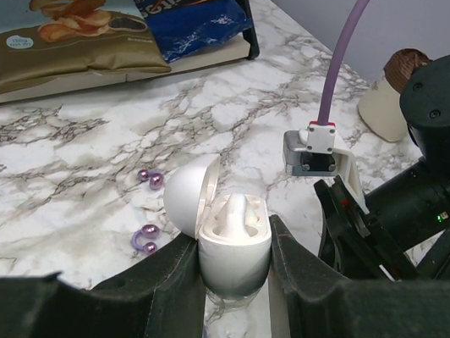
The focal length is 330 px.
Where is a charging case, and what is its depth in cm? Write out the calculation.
Location: (230, 227)
Edges: (191, 162), (260, 288)
Size in the image = √((260 − 191)² + (288 − 162)²) = 144 px
True size ≈ 4.7 cm
Depth = focal length × true size / size in the image = 330 × 4.7 / 144 = 10.8 cm
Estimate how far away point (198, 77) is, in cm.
53.0
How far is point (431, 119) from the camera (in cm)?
19.6
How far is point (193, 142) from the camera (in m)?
0.438
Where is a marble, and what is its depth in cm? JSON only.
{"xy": [65, 202], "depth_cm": 33.0}
